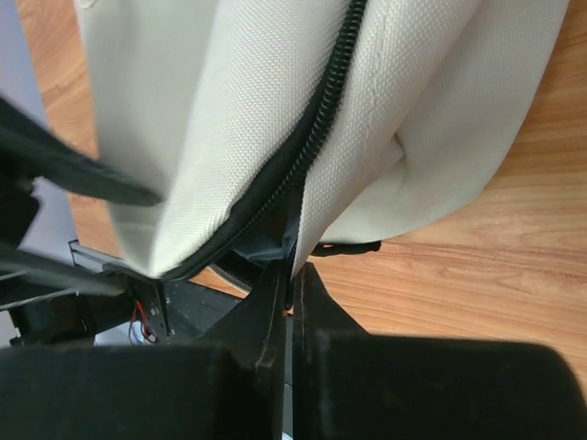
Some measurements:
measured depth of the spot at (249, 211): 111 mm
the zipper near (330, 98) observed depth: 94 mm
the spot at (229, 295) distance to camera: 381 mm
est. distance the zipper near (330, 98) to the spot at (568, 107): 112 mm
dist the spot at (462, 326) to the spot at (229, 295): 225 mm
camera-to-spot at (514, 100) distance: 146 mm
